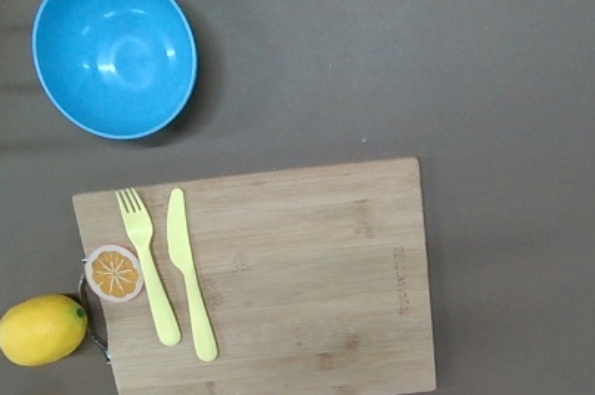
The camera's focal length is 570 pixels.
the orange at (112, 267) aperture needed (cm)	5.4
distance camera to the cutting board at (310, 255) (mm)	552
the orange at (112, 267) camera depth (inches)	21.7
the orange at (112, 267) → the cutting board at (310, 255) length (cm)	19.2
